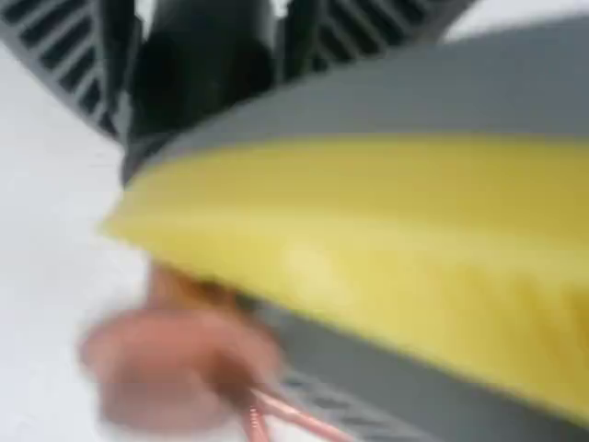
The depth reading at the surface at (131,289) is twenty-four centimetres.
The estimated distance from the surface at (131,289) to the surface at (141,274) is one centimetre.
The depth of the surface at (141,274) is twenty-five centimetres.
